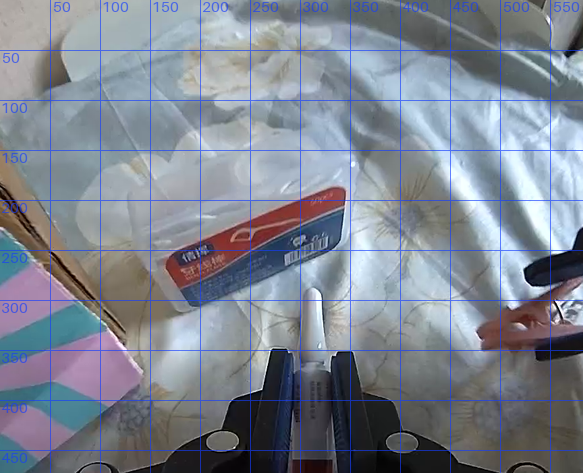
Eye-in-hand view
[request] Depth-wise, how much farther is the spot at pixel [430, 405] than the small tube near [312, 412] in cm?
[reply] 4.0 cm
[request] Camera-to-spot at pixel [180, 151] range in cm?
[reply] 22.1 cm
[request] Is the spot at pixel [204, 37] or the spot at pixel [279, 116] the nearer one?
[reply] the spot at pixel [279, 116]
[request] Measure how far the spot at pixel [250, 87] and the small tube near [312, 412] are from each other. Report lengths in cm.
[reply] 19.9 cm
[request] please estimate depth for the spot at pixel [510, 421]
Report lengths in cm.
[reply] 14.4 cm
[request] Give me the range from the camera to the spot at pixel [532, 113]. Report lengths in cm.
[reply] 23.6 cm
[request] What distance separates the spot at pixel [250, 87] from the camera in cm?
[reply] 24.6 cm
